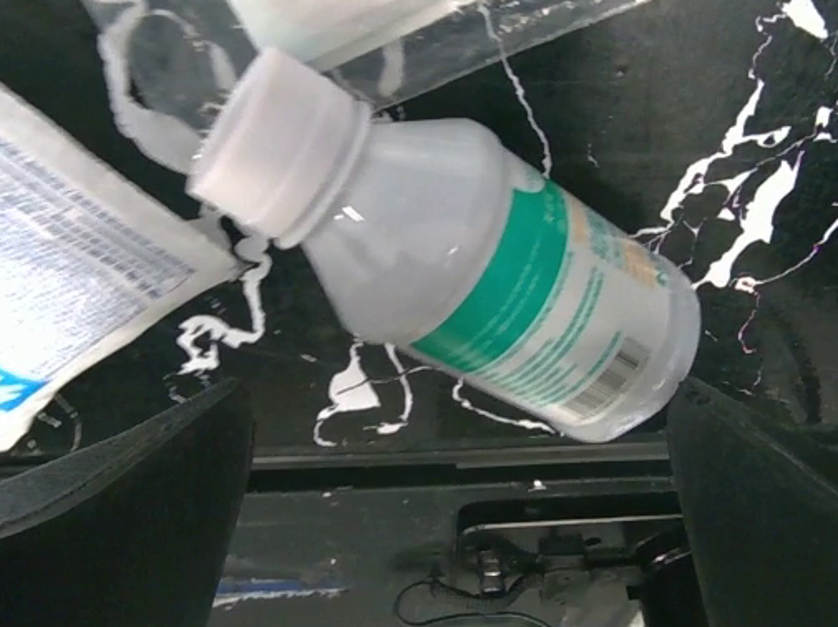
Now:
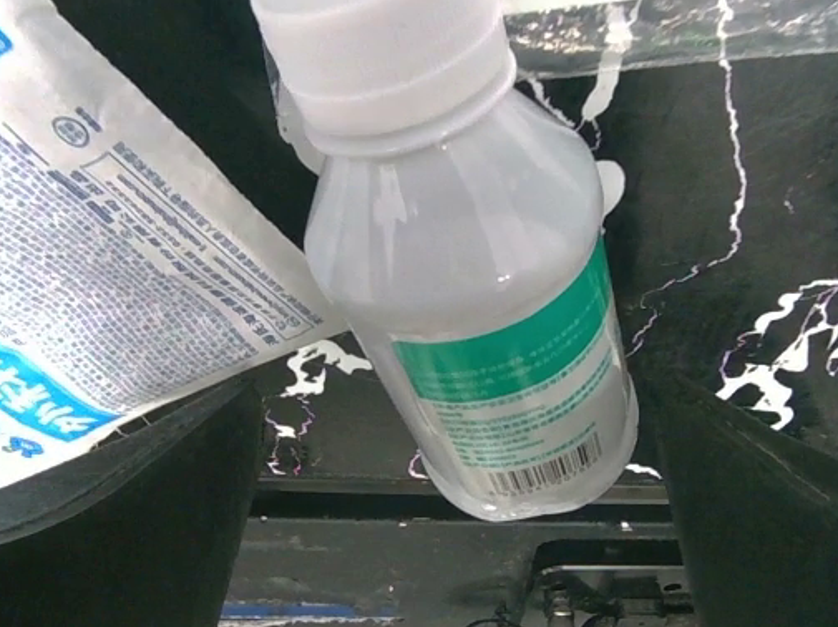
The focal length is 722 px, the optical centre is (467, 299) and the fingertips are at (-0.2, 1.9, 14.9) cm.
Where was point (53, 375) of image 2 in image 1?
out of view
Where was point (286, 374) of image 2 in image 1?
[179, 351]
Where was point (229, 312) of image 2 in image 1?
[111, 271]
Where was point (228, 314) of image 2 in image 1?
[110, 273]
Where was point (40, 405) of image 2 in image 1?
out of view
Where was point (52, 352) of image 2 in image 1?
out of view
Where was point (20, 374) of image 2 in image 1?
out of view
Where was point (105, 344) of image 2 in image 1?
[14, 312]
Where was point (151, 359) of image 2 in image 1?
[57, 322]
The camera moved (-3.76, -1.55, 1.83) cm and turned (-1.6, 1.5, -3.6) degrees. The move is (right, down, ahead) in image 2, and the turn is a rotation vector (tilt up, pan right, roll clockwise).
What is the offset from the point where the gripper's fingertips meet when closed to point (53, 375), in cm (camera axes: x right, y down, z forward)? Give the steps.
Match in image 1: out of view, so can't triangulate
Depth: about 14.0 cm
Right of the camera = (x - centre x) * depth / focal length = (53 - 467) * 14.0 / 722 = -8.0 cm
Down from the camera = (y - centre y) * depth / focal length = (375 - 299) * 14.0 / 722 = 1.5 cm
From the fingertips = (right, down, depth) - fingertips = (-8.0, 1.5, 14.0) - (-0.2, 1.9, 14.9) = (-7.8, -0.4, -0.9) cm
Would the fingertips close on that exact spot? no
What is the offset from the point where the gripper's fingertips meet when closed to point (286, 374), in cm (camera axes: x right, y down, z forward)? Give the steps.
Match in image 1: (179, 351)
Lens distortion: small
With the camera's turn undone = (179, 351) rotated by (1.6, -1.5, 3.6) degrees = (155, 312)
Shift in x = 155 - 286 = -131 px
Pixels from centre = 155 - 467 = -312 px
Depth = (focal length * move right - pixels from centre * move ahead) / shift = (722 * (-3.76) - (-312) * 1.83) / (-131) = (-2714.72 - (-570.96)) / (-131) = -2143.76 / (-131) = 16.4 cm
Right of the camera = (x - centre x) * depth / focal length = (286 - 467) * 16.4 / 722 = -4.1 cm
Down from the camera = (y - centre y) * depth / focal length = (374 - 299) * 16.4 / 722 = 1.7 cm
From the fingertips = (right, down, depth) - fingertips = (-4.1, 1.7, 16.4) - (-0.2, 1.9, 14.9) = (-3.9, -0.2, 1.5) cm
Would the fingertips close on that exact spot? maybe
